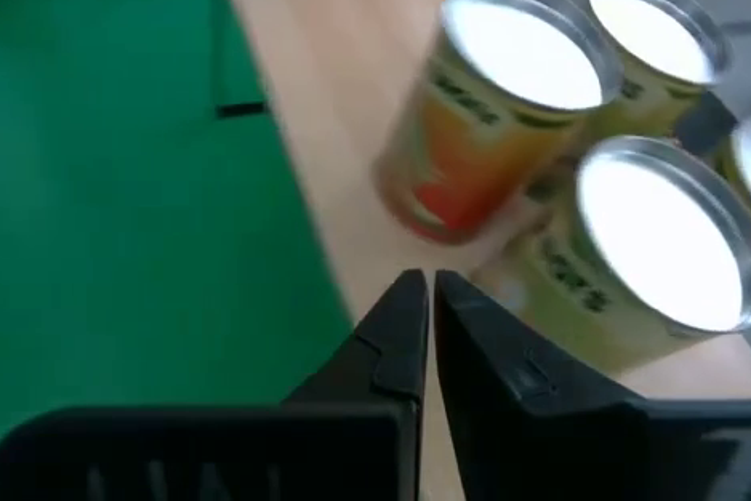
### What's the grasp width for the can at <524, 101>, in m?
0.06 m

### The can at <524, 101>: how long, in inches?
5 in

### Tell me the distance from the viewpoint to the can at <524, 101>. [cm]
17 cm

